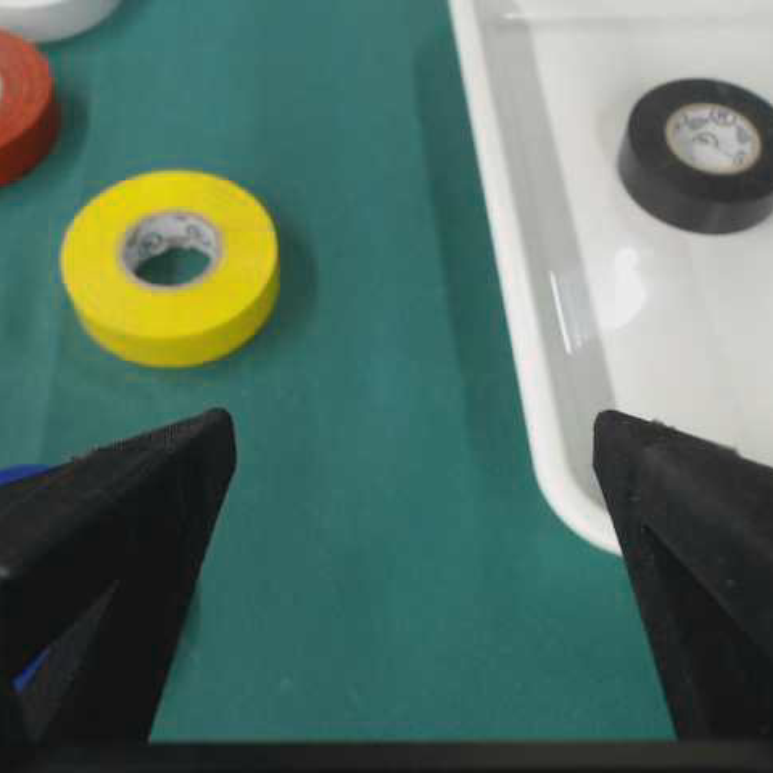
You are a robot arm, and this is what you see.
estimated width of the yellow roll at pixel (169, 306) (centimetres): 7.3
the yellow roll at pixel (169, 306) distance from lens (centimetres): 35.1
